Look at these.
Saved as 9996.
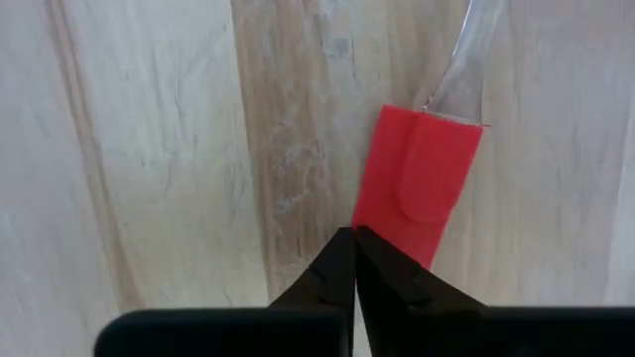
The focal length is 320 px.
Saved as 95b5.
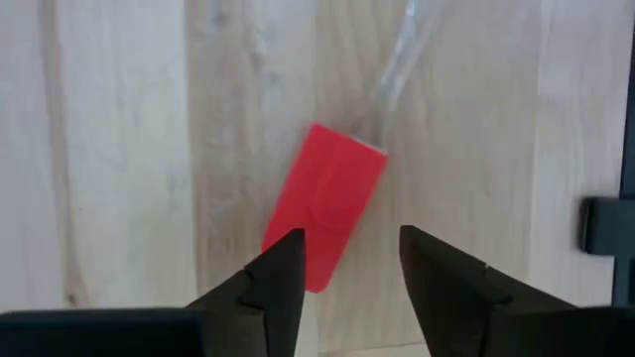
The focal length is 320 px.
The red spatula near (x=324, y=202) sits 11.9 centimetres from the camera.
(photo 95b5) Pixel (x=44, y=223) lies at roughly 11.4 centimetres from the camera.
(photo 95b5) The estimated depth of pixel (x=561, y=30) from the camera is 13.4 centimetres.
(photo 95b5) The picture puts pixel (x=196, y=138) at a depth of 11.9 centimetres.
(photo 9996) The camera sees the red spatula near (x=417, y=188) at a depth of 9.9 centimetres.
